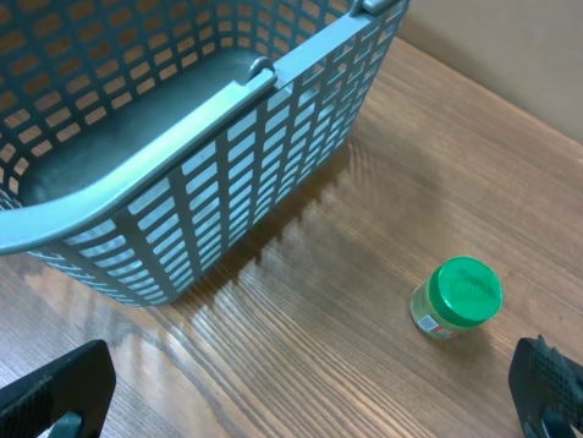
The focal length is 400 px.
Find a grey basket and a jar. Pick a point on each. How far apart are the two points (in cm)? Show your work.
Grey basket: at (132, 120), depth ≈ 50.9 cm
Jar: at (457, 299), depth ≈ 37.5 cm
Difference across the image ≈ 42.2 cm
Depth difference = 50.9 − 37.5 = 13.4 cm
Total distance = √(difference across the image² + depth difference²) = √(42.2² + 13.4²) = 44.3 cm
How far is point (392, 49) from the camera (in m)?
0.677
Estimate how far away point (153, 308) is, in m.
0.417
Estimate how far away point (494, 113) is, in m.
0.630
